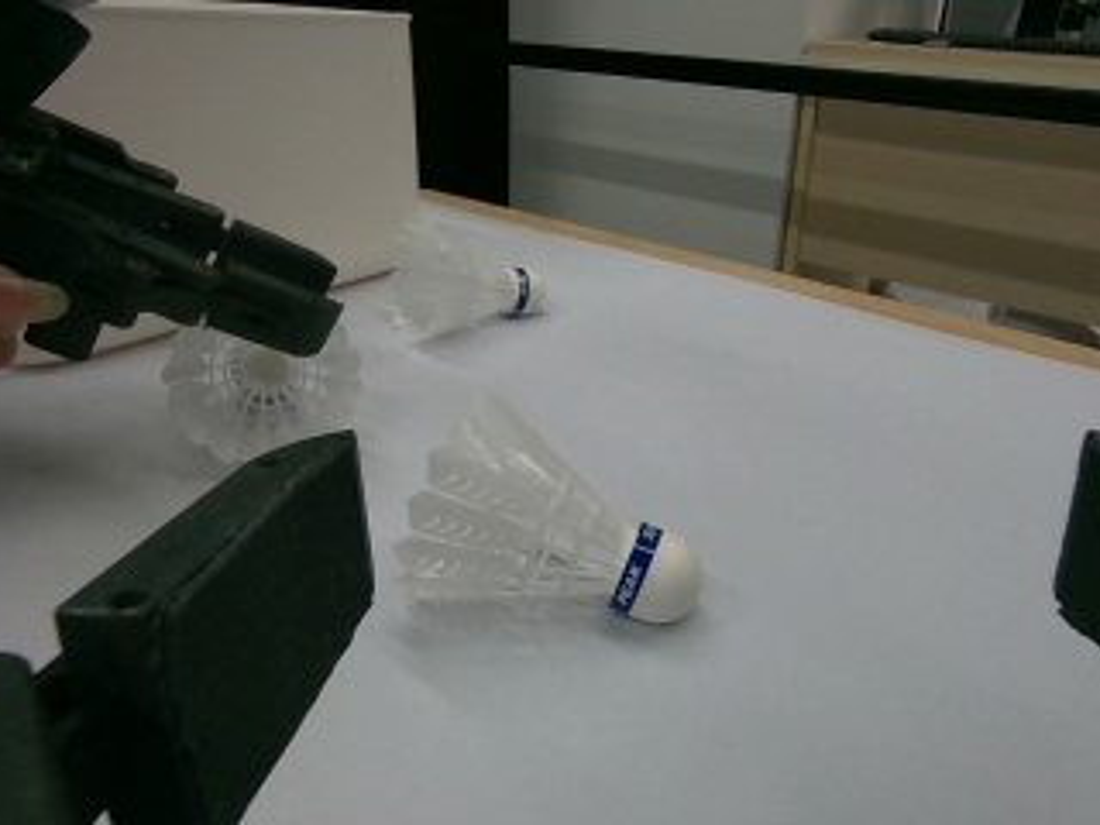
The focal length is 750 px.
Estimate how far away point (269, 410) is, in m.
0.282
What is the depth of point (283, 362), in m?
0.281
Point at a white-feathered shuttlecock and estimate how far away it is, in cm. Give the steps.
Position in the image: (455, 287)
Edge pixels: (439, 335), (481, 252)
Apparent size = √((481 − 439)² + (335 − 252)²) = 93 px
Physical size ≈ 5.0 cm
Distance from the camera = focal length × physical size ÷ apparent size = 750 × 5.0 ÷ 93 = 40.3 cm
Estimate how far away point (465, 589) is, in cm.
20.6
